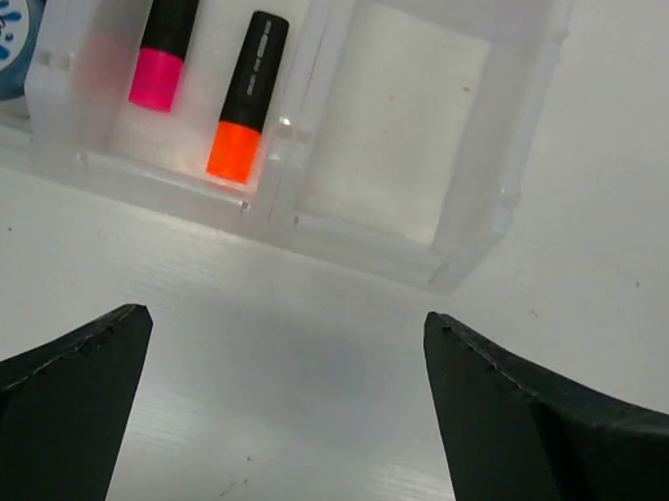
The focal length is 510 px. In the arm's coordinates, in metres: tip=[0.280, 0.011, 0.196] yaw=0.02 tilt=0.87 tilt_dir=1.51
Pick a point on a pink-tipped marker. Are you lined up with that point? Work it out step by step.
Pink-tipped marker: at (169, 27)
Going straight down, the gripper lands at: (270, 284)
Error right in the picture ≈ -0.061 m
Error up in the picture ≈ 0.154 m
Picture right, in the arm's axes = (cos(yaw), sin(yaw)) = (cos(0.02), sin(0.02)) = (1.000, 0.020)
Picture up, in the arm's axes = (-sin(yaw), cos(yaw)) = (-0.020, 1.000)
Move = error right × picture right + error up × picture up = -0.061 × (1.000, 0.020) + 0.154 × (-0.020, 1.000) = (-0.064, 0.153) m
Goal = tip + move = (0.280, 0.011) + (-0.064, 0.153) = (0.216, 0.164) m
Length of the move = √((-0.064)² + 0.153²) = 0.166 m
Lined up (within 0.02 m)? 0.166 ≥ 0.02, so no
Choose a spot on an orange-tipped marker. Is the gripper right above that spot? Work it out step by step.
Orange-tipped marker: at (244, 112)
Going straight down, the gripper lands at: (270, 284)
Error right in the picture ≈ -0.016 m
Error up in the picture ≈ 0.105 m
Picture right, in the arm's axes = (cos(yaw), sin(yaw)) = (cos(0.02), sin(0.02)) = (1.000, 0.020)
Picture up, in the arm's axes = (-sin(yaw), cos(yaw)) = (-0.020, 1.000)
Move = error right × picture right + error up × picture up = -0.016 × (1.000, 0.020) + 0.105 × (-0.020, 1.000) = (-0.018, 0.105) m
Goal = tip + move = (0.280, 0.011) + (-0.018, 0.105) = (0.262, 0.116) m
Length of the move = √((-0.018)² + 0.105²) = 0.107 m
Lined up (within 0.02 m)? 0.107 ≥ 0.02, so no
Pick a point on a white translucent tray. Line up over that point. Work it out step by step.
White translucent tray: at (421, 60)
Going straight down, the gripper lands at: (270, 284)
Error right in the picture ≈ 0.098 m
Error up in the picture ≈ 0.147 m
Picture right, in the arm's axes = (cos(yaw), sin(yaw)) = (cos(0.02), sin(0.02)) = (1.000, 0.020)
Picture up, in the arm's axes = (-sin(yaw), cos(yaw)) = (-0.020, 1.000)
Move = error right × picture right + error up × picture up = 0.098 × (1.000, 0.020) + 0.147 × (-0.020, 1.000) = (0.095, 0.149) m
Goal = tip + move = (0.280, 0.011) + (0.095, 0.149) = (0.375, 0.160) m
Length of the move = √(0.095² + 0.149²) = 0.177 m
Lined up already (within 0.02 m)? 0.177 ≥ 0.02, so no
